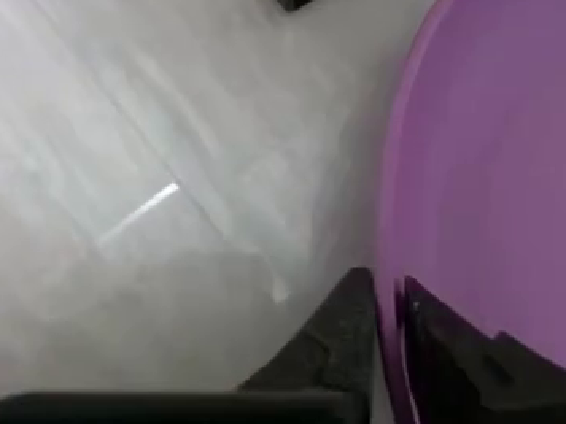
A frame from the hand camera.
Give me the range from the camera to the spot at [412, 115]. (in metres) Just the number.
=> 0.115
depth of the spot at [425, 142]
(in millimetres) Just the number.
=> 118
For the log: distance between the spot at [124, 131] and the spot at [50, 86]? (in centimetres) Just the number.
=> 1.6
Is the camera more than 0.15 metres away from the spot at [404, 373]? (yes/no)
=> no
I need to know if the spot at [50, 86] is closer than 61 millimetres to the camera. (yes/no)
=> no
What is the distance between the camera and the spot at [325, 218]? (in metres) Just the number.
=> 0.109
